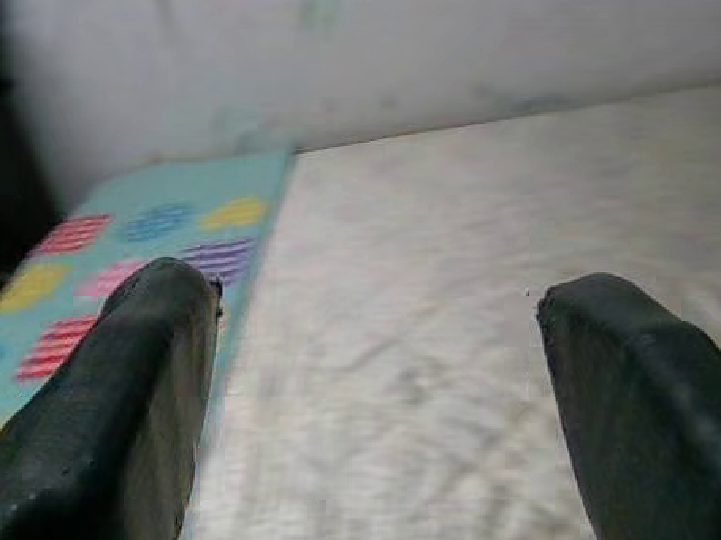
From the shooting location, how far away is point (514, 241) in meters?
0.88

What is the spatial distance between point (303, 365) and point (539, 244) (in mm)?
353

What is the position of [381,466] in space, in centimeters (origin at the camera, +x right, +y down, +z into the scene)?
(1.8, 18.1, 60.1)

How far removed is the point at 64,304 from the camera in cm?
95.1

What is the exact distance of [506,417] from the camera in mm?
623

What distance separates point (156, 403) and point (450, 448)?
56.5cm

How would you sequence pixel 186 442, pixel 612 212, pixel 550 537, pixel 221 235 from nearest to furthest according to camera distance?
pixel 186 442 → pixel 550 537 → pixel 612 212 → pixel 221 235

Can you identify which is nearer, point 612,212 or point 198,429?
point 198,429

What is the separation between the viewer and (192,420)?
9.0 centimetres

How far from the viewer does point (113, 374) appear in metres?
0.07

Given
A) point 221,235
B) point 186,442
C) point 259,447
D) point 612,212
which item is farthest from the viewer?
point 221,235

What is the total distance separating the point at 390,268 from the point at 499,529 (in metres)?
0.42

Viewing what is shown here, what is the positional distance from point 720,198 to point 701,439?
0.93 m

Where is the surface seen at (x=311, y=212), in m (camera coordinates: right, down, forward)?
(-0.083, -0.094, 1.065)

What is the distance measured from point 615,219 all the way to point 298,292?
43.5 cm

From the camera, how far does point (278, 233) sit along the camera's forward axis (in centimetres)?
102.6

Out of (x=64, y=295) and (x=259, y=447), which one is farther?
(x=64, y=295)

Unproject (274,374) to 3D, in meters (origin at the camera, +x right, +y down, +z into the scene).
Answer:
(-0.099, 0.120, 0.739)

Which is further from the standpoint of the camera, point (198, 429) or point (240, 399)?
point (240, 399)

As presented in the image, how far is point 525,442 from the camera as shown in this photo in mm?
595

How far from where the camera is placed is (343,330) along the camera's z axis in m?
0.79

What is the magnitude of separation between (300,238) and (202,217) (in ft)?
0.72

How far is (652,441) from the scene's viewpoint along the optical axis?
7.2 centimetres
